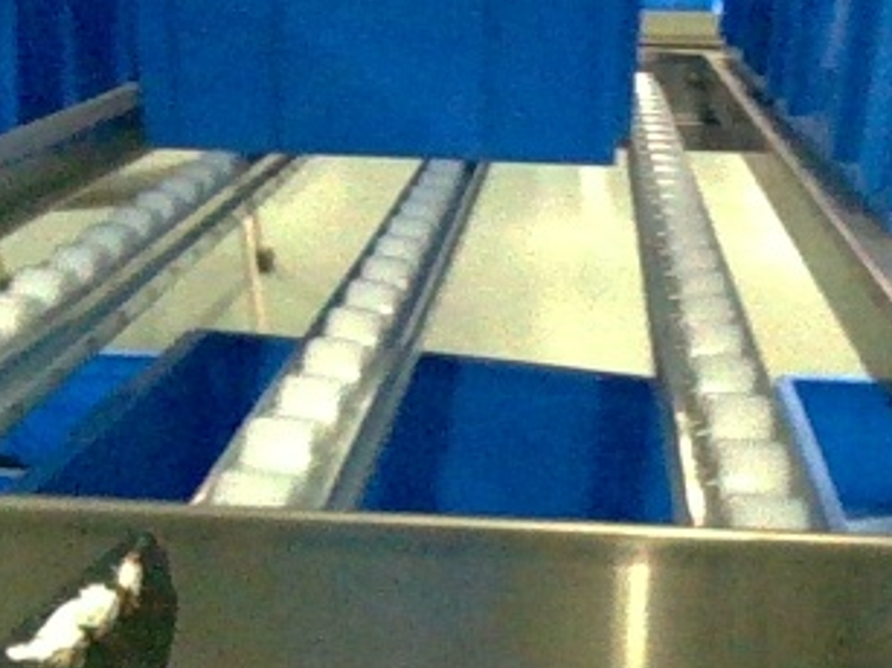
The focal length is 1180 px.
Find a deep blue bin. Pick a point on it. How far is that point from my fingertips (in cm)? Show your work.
Where the fingertips would meet: at (665, 573), depth ≈ 10.0 cm
Deep blue bin: at (507, 62), depth ≈ 75.3 cm
Forward = object depth - fingertip depth = 75.3 - 10.0 = 65.3 cm
Right of the fingertips ≈ -4.5 cm
Down from the fingertips ≈ -18.1 cm
Distance = √(forward² + right² + down²) = √(65.3² + (-4.5)² + (-18.1)²) = 67.9 cm
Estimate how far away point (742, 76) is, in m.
0.975
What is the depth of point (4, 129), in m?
0.702
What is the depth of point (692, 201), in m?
0.699
